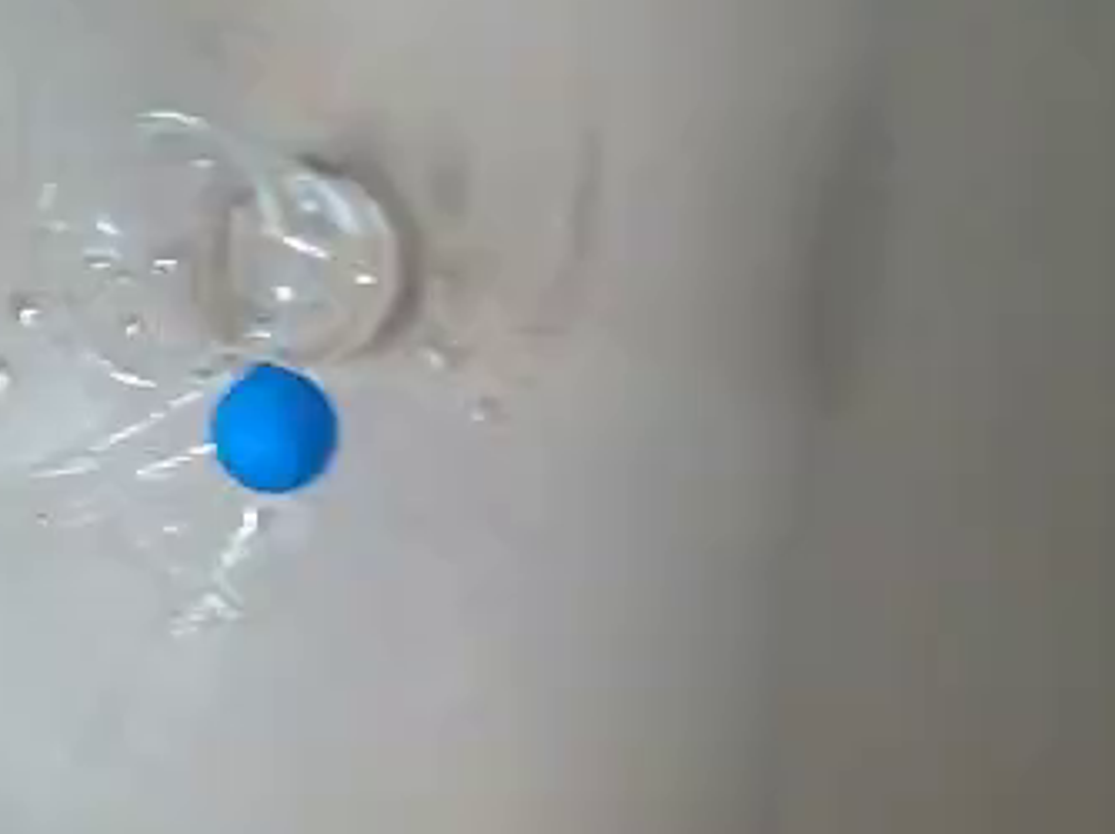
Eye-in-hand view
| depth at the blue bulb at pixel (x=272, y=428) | 33.9 cm |
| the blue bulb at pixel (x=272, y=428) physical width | 3.2 cm |
